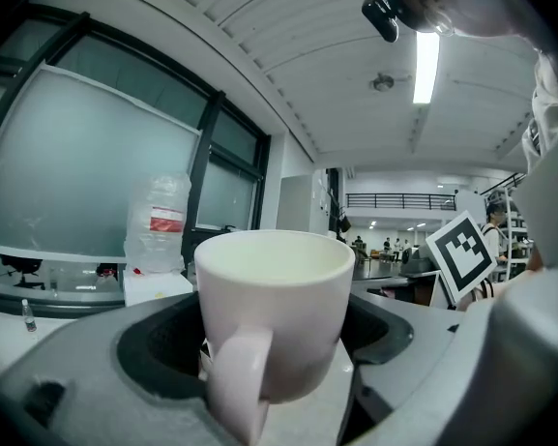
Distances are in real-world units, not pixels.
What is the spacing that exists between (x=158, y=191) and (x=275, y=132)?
1.837m

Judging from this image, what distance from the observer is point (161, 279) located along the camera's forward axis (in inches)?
19.99

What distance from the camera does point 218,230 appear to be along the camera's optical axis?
4.380 feet

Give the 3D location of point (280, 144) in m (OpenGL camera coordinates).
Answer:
(0.034, 1.044, -1.806)

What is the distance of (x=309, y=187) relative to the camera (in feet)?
4.997

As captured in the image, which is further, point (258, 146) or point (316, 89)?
point (258, 146)

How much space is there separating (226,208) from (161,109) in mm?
1134

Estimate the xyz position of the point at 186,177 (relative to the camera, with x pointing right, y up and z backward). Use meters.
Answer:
(-0.431, 0.214, -0.590)

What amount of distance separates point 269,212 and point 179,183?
122.6 cm

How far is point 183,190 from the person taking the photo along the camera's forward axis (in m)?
0.576

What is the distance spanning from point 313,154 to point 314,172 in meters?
0.374

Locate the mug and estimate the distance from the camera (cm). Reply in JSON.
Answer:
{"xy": [276, 308], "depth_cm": 5.7}

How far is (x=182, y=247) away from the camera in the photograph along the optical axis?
1030 millimetres

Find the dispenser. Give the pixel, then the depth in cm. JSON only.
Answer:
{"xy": [154, 285], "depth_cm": 44.3}

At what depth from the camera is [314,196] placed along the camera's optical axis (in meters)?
1.570

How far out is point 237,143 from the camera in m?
1.622

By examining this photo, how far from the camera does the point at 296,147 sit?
2075 millimetres

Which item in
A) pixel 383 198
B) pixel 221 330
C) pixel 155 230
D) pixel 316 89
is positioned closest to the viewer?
pixel 221 330

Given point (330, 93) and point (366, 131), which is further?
point (366, 131)
